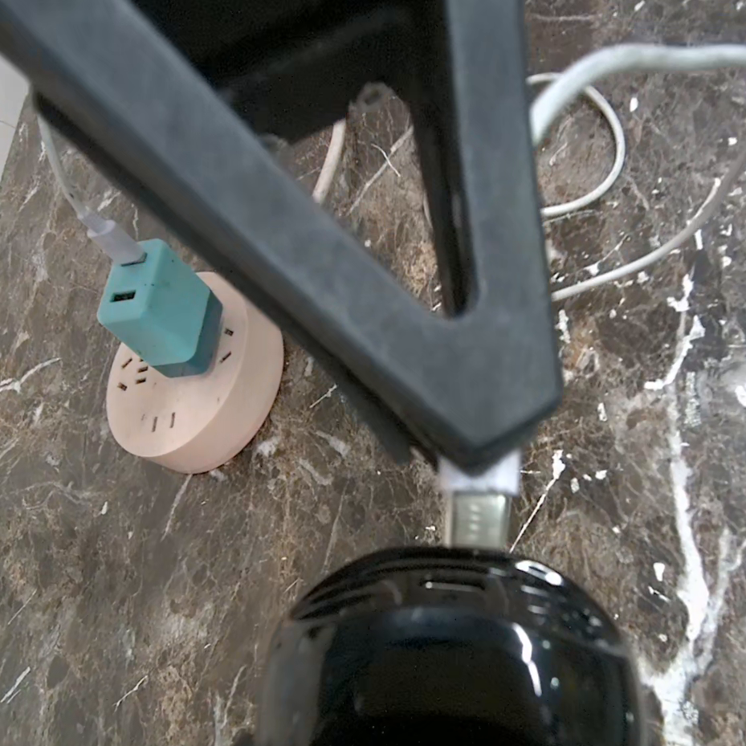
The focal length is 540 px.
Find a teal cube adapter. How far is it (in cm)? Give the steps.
Pixel: (161, 310)
Endpoints: (129, 348), (199, 278)
Apparent size = √((199 - 129)² + (348 - 278)²) = 99 px
Real size ≈ 4.4 cm
Depth = focal length × real size / apparent size = 540 × 4.4 / 99 = 24.0 cm
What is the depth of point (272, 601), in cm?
25.3
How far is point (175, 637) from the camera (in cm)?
27.1
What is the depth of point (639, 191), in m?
0.236
